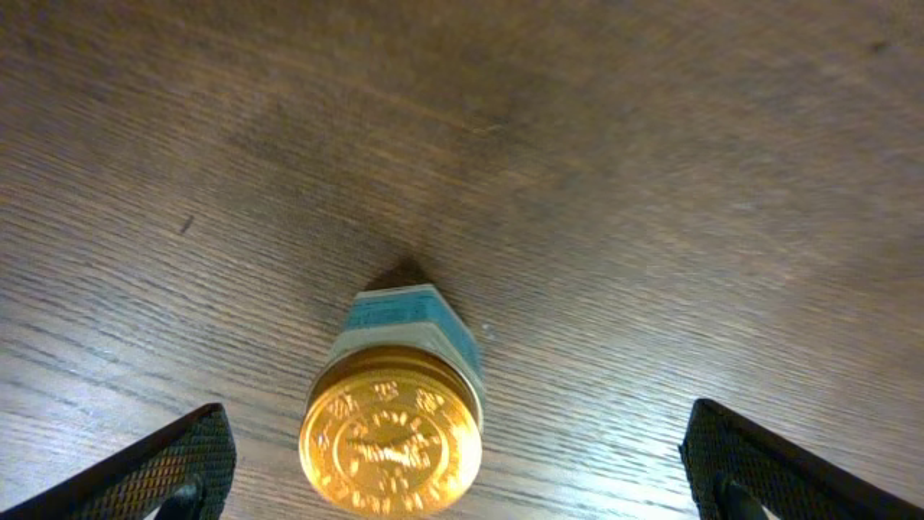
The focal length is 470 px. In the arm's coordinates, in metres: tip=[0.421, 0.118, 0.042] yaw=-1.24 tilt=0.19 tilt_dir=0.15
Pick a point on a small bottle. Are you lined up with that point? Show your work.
Small bottle: at (390, 439)
Going straight down, the gripper lands at: (458, 419)
Offset right in the picture ≈ -0.014 m
Offset up in the picture ≈ -0.005 m
Picture right, in the arm's axes = (cos(yaw), sin(yaw)) = (cos(-1.24), sin(-1.24)) = (0.325, -0.946)
Picture up, in the arm's axes = (-sin(yaw), cos(yaw)) = (0.946, 0.325)
Move = offset right · picture right + offset up · picture up = -0.014 · (0.325, -0.946) + (-0.005) · (0.946, 0.325) = (-0.009, 0.012) m
New position = tip + move = (0.421, 0.118) + (-0.009, 0.012) = (0.412, 0.130) m
Length of the move = √((-0.009)² + 0.012²) = 0.015 m
Lined up (within 0.02 m)? 0.015 < 0.02, so yes
